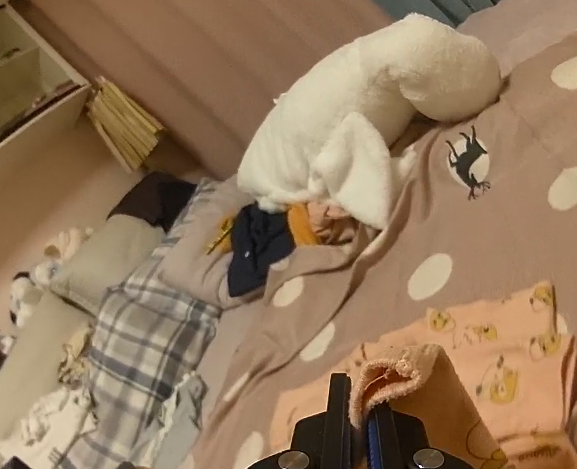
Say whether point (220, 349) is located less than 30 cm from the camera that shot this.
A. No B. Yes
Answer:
A
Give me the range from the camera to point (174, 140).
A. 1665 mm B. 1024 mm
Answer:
A
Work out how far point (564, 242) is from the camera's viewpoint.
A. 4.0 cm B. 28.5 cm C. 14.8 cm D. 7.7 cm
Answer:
B
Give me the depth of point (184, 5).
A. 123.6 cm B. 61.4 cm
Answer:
A
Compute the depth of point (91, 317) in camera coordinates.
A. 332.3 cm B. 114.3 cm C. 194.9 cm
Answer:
B
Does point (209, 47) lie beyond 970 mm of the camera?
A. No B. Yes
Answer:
B
